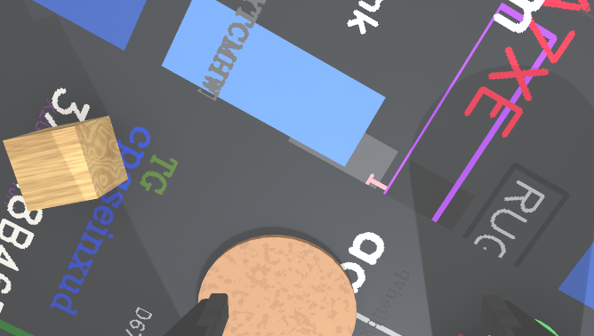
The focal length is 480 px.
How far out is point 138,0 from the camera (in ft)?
0.842

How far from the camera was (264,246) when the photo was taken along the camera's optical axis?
281 mm

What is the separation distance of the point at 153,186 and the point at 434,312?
0.181 metres

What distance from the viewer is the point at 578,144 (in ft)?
0.844

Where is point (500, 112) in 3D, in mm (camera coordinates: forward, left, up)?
(256, -110, 30)

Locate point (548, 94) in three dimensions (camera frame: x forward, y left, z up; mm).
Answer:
(252, -134, 39)

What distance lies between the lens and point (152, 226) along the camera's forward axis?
28.7 cm

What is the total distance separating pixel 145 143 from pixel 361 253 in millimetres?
138

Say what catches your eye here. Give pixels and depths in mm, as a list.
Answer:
- coaster (282, 307): 290 mm
- cube (67, 162): 242 mm

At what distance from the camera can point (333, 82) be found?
0.259m

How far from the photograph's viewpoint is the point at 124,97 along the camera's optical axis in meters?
0.270

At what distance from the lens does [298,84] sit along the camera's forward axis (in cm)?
26.1

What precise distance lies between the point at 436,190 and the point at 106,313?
0.697 ft

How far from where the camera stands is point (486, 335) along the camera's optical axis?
11.38 inches
